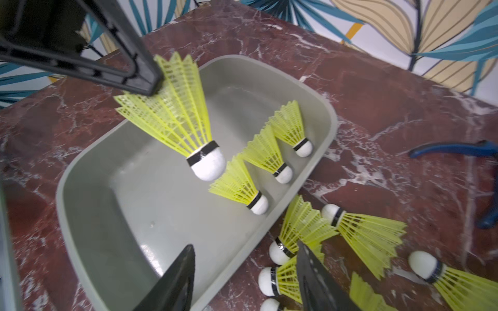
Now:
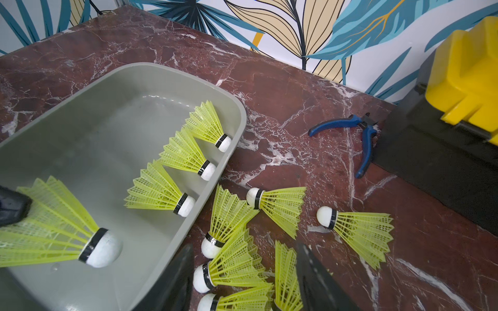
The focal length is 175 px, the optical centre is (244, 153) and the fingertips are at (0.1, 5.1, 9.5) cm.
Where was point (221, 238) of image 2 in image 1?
[291, 248]
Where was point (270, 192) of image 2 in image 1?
[353, 216]
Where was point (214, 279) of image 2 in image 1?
[281, 288]
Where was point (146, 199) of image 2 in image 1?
[227, 189]
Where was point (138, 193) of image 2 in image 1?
[222, 182]
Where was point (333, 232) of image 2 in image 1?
[430, 287]
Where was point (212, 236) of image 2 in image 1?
[283, 243]
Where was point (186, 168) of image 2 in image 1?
[263, 167]
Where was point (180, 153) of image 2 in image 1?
[261, 151]
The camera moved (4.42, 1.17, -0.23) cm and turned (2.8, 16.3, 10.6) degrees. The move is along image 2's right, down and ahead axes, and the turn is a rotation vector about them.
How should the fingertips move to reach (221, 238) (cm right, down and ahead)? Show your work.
Match in image 1: (291, 248)
Lens distortion: small
Without the rotation = (291, 248) rotated by (-2.8, -16.3, -10.6) degrees = (258, 249)
Parallax in x = 258 - 221 = 37 px
Pixels from centre = 258 - 244 = 14 px
Depth = (focal length · move right - pixels from centre · move ahead) / parallax = (175 · 4.42 - 14 · (-0.23)) / 37 = (773.5 - (-3.22)) / 37 = 776.72 / 37 = 21.0 cm
Right of the camera ≈ -2.8 cm
Down from the camera ≈ 9.5 cm
From the fingertips = (right, down, depth) - fingertips = (-2.8, 9.5, 21.0) - (0.1, 5.1, 9.5) = (-2.9, 4.4, 11.5) cm
Is that point where the fingertips would close? no
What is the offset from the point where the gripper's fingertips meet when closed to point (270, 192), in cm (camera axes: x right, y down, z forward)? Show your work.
Match in image 1: (353, 216)
Lens distortion: small
Without the rotation = (353, 216) rotated by (-2.8, -16.3, -10.6) degrees = (303, 202)
Parallax in x = 303 - 270 = 33 px
Pixels from centre = 303 - 244 = 59 px
Depth = (focal length · move right - pixels from centre · move ahead) / parallax = (175 · 4.42 - 59 · (-0.23)) / 33 = (773.5 - (-13.57)) / 33 = 787.07 / 33 = 23.9 cm
Right of the camera ≈ 3.5 cm
Down from the camera ≈ 5.0 cm
From the fingertips = (right, down, depth) - fingertips = (3.5, 5.0, 23.9) - (0.1, 5.1, 9.5) = (3.4, -0.1, 14.4) cm
Is that point where the fingertips would close? no
